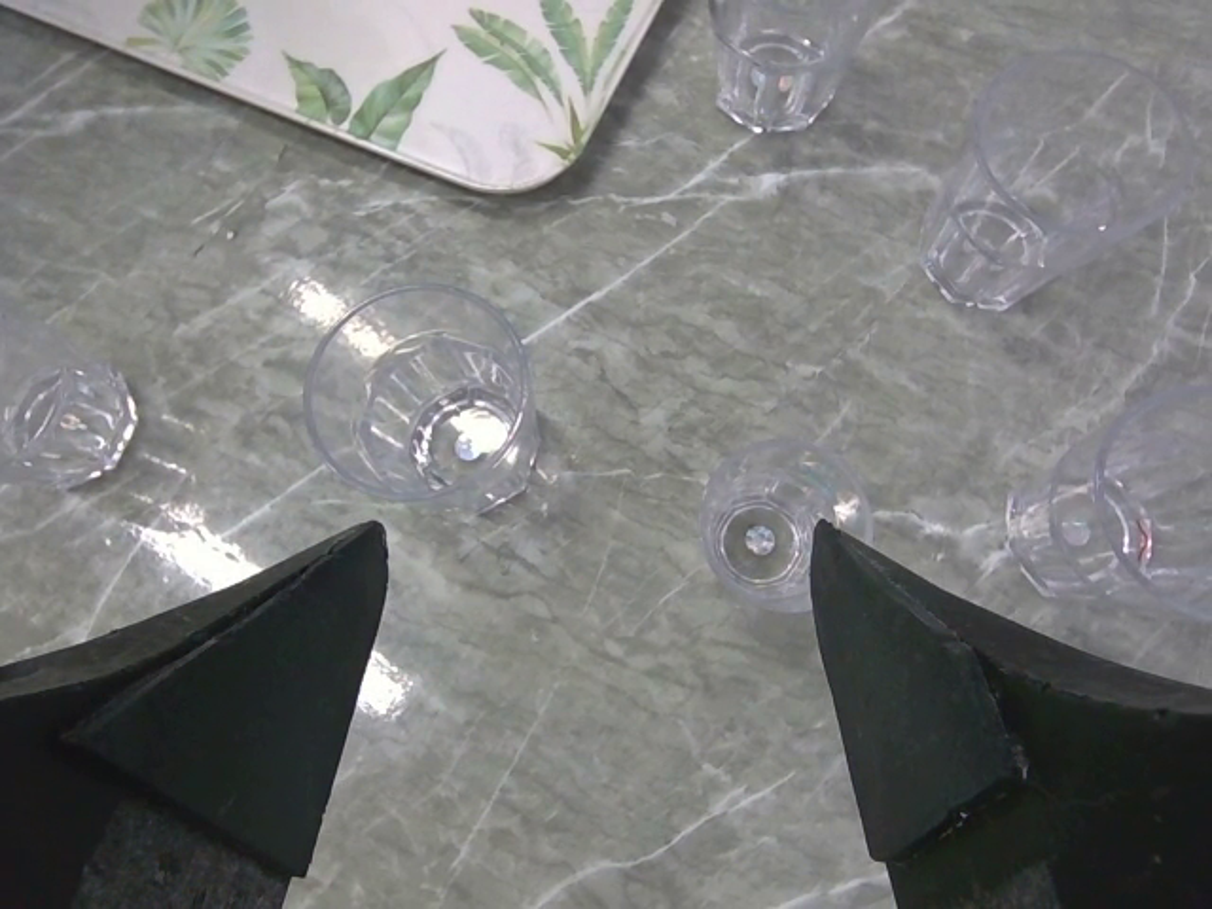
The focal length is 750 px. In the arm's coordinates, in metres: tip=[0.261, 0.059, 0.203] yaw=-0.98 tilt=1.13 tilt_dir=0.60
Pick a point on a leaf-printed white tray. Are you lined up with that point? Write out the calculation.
Leaf-printed white tray: pixel (481, 93)
Spot straight below the gripper: (628, 601)
Gap right in the image ~ -0.078 m
Gap up in the image ~ 0.266 m
Image right, in the arm's axes = (cos(yaw), sin(yaw)) = (cos(-0.98), sin(-0.98)) = (0.557, -0.830)
Image up, in the arm's axes = (-sin(yaw), cos(yaw)) = (0.830, 0.557)
Move = gap right * image right + gap up * image up = -0.078 * (0.557, -0.830) + 0.266 * (0.830, 0.557) = (0.177, 0.213) m
New position = tip + move = (0.261, 0.059) + (0.177, 0.213) = (0.438, 0.272) m
Distance to move = sqrt(0.177**2 + 0.213**2) = 0.277 m
Lined up (within 0.02 m)? 0.277 >= 0.02, so no
